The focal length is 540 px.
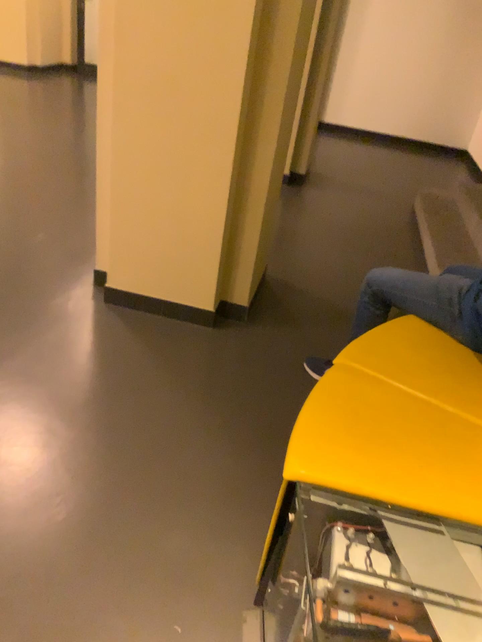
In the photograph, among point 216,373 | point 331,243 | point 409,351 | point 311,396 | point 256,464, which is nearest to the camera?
point 311,396

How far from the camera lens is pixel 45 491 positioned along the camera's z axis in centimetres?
163

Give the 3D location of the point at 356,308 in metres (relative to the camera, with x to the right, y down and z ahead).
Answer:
(0.45, -0.02, 2.09)

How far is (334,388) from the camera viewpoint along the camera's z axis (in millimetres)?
1472

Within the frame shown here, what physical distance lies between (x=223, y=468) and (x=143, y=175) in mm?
1250

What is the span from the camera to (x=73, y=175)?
412cm

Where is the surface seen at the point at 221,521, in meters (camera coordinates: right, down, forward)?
(-0.06, 0.63, 1.64)

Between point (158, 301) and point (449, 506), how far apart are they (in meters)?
1.72

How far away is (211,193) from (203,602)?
1.52m

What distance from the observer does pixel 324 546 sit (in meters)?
1.20

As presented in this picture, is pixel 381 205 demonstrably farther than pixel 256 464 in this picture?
Yes

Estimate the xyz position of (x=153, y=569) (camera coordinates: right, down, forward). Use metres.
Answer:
(-0.24, 0.70, 1.47)

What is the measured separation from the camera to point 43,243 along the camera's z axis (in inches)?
121

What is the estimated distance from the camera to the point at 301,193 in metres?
4.60

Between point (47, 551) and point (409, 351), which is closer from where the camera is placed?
point (47, 551)

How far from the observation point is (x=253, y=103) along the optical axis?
2160mm

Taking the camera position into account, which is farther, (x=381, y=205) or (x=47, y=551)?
(x=381, y=205)

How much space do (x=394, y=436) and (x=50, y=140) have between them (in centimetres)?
414

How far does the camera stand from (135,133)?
2.20 m

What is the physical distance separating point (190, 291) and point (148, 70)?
951 mm

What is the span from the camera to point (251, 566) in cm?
152

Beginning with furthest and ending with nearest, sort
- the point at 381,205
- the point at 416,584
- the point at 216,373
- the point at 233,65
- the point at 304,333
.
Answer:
the point at 381,205 → the point at 304,333 → the point at 216,373 → the point at 233,65 → the point at 416,584

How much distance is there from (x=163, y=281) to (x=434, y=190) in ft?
10.9
